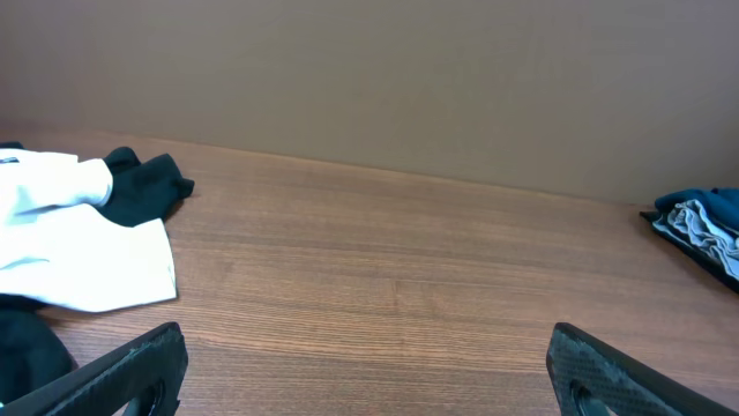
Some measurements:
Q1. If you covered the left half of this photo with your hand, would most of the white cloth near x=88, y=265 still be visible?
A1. no

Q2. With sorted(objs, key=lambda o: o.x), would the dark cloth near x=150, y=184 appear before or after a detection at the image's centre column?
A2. before

